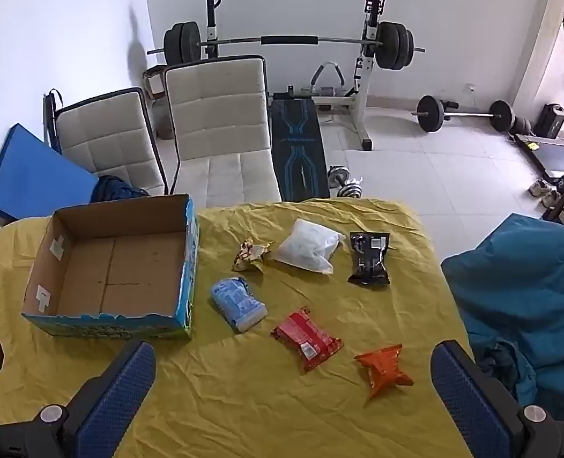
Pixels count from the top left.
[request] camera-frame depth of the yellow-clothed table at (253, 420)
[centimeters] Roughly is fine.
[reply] 45 cm
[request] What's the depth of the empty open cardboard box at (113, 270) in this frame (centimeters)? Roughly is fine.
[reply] 62 cm
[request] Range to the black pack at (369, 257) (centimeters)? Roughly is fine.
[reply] 62 cm
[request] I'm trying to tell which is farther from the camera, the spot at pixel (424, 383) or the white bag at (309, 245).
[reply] the white bag at (309, 245)
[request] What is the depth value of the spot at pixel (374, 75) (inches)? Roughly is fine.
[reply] 87 in
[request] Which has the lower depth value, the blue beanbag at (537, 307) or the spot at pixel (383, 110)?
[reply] the blue beanbag at (537, 307)
